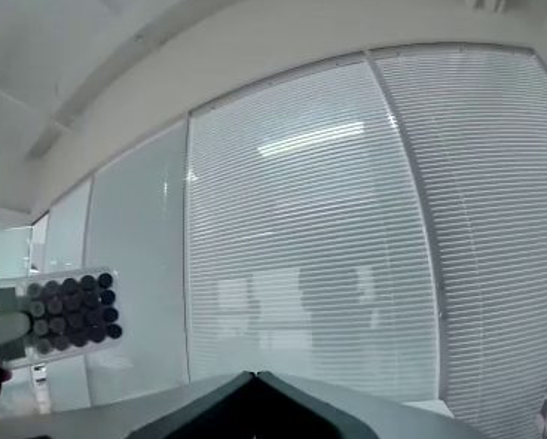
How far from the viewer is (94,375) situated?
105.3 centimetres

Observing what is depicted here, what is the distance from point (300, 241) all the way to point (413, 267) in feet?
1.382

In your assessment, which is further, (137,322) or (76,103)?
(76,103)

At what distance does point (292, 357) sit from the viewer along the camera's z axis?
0.740 meters

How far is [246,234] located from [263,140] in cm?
45.1

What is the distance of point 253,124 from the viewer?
1.097 metres

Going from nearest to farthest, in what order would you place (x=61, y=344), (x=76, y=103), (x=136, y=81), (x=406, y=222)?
1. (x=61, y=344)
2. (x=406, y=222)
3. (x=136, y=81)
4. (x=76, y=103)

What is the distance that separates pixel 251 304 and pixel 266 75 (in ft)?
3.799

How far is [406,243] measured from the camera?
0.731 m

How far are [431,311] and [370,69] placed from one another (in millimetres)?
1076

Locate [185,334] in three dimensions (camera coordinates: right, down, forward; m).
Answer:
(-0.414, 0.524, 0.907)

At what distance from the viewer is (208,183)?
1.089 meters

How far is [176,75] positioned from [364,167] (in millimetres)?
1478

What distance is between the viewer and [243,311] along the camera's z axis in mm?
854

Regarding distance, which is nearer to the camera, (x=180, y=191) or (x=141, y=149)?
(x=180, y=191)

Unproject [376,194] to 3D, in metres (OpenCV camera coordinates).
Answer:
(0.386, -0.102, 0.813)

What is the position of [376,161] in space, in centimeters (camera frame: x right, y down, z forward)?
(40.2, -23.4, 84.6)

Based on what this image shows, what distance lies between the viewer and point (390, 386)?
0.600 meters

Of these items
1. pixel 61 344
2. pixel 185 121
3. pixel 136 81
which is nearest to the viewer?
pixel 61 344

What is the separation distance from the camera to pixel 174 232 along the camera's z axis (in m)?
1.080

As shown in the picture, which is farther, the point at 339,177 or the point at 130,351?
the point at 130,351

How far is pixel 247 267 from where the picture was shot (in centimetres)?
90.3

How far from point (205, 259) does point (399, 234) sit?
0.804 meters
